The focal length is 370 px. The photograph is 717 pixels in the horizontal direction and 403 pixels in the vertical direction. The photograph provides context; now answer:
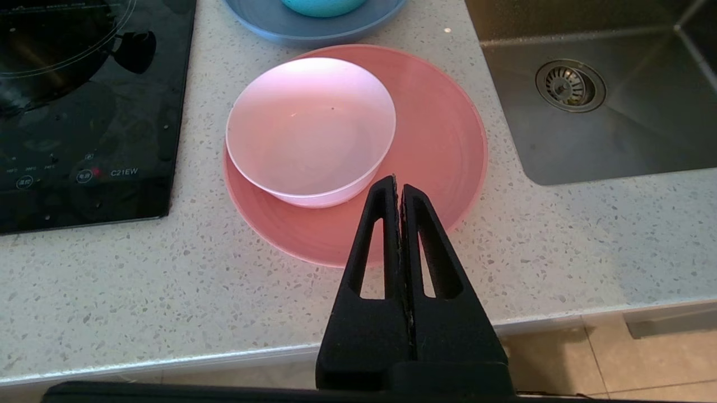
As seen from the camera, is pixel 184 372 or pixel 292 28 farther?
pixel 292 28

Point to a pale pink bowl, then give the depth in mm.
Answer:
[308,129], 313 mm

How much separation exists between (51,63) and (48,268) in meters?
0.215

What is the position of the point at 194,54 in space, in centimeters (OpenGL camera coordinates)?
(-16.6, 15.3, -36.5)

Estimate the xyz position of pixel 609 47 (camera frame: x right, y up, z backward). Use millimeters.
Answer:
(455, 288, -653)

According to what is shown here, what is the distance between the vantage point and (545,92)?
2.007ft

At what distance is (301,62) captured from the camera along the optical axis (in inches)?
11.59

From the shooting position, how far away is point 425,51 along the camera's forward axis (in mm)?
359

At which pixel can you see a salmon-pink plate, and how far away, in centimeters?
(437, 140), 29.9 centimeters

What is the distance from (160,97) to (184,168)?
0.082m

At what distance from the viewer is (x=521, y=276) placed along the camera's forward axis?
0.898 ft

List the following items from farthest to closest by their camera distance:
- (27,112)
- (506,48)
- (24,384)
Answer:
(506,48)
(27,112)
(24,384)

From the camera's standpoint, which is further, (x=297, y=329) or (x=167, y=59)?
(x=167, y=59)

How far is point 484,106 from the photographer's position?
1.088 feet

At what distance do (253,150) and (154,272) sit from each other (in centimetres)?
12.3

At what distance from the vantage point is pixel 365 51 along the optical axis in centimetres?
33.1

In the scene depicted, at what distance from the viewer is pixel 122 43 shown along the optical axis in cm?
36.9

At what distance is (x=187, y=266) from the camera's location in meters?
0.284

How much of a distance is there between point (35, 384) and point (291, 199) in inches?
8.79
